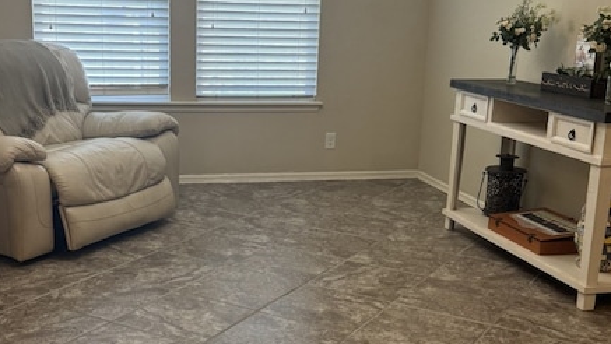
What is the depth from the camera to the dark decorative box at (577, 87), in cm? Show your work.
Edges: (541, 78), (605, 89)
Actual size across the line of sight ≈ 31.4 cm
Apparent size = √((605 - 541)² + (89 - 78)²) = 65 px
Focal length ≈ 800 px
Depth = focal length · actual size / apparent size = 800 · 31.4 / 65 = 386.5 cm
